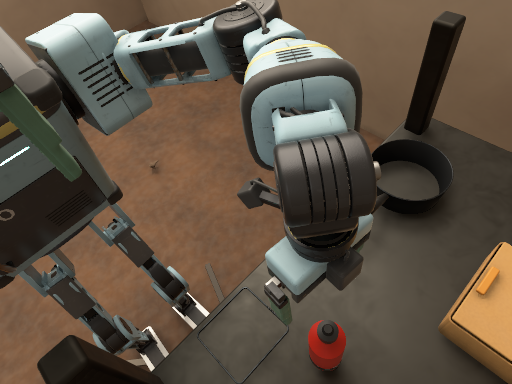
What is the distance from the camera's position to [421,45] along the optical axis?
1.503 meters

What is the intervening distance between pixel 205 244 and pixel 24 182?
121.9cm

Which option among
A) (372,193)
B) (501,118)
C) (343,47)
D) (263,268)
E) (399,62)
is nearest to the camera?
(372,193)

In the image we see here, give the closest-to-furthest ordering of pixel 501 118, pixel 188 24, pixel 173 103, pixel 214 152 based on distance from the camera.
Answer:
pixel 188 24 < pixel 501 118 < pixel 214 152 < pixel 173 103

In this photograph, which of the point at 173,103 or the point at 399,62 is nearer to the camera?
the point at 399,62

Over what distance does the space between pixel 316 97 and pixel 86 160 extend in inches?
21.01

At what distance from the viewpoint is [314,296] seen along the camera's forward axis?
717 millimetres

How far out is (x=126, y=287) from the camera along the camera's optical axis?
169.3 cm

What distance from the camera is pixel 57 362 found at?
41.0 cm

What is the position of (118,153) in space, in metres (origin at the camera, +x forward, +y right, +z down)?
(2.254, -0.877, -0.245)

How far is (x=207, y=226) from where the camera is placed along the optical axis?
1837 mm

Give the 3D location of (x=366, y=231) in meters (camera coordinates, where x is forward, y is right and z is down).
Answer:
(0.370, 0.116, 0.041)

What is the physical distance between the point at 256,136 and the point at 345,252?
0.138 meters

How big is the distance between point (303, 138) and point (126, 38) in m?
0.432

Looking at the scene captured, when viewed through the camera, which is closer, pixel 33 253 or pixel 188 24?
pixel 188 24

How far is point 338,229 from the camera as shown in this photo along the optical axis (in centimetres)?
31.1

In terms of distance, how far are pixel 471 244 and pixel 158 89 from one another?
2365mm

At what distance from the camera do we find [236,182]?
1.985 metres

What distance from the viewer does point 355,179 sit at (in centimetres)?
25.2

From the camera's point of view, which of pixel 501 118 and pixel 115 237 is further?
pixel 501 118

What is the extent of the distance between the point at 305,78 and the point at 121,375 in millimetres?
451

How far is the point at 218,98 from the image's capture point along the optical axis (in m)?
2.448

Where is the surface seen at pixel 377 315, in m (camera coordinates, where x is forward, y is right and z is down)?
(0.679, 0.233, 0.237)
